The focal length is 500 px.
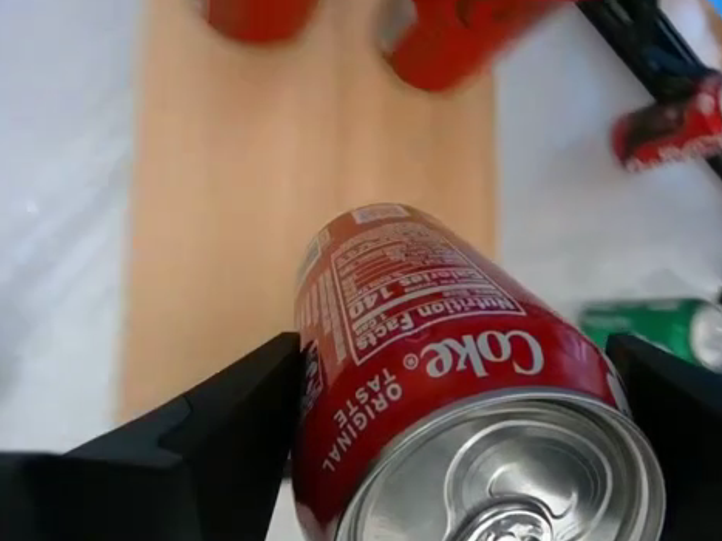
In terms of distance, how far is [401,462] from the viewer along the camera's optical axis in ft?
0.23

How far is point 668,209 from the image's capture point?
0.55m

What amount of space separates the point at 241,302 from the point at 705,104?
1.412ft

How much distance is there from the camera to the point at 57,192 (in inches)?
13.72

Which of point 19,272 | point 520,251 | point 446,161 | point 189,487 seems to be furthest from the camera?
point 520,251

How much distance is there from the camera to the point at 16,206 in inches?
13.36

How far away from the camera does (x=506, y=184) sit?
47.4 cm

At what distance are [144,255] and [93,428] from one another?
18.2cm

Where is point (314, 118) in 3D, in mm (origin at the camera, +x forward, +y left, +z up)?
(260, 24, 79)

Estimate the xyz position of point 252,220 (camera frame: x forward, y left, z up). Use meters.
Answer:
(0.246, 0.052, 0.024)

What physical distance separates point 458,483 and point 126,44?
1.315 ft

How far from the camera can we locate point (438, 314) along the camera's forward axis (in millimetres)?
83

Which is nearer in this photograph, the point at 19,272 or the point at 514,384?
the point at 514,384

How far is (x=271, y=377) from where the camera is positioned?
8.6 centimetres

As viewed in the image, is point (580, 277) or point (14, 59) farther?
point (580, 277)

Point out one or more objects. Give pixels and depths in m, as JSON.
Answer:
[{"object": "red Coke can", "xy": [458, 374], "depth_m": 0.071}]

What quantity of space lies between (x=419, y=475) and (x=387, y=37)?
23.6 cm

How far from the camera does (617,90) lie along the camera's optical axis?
53.3 centimetres
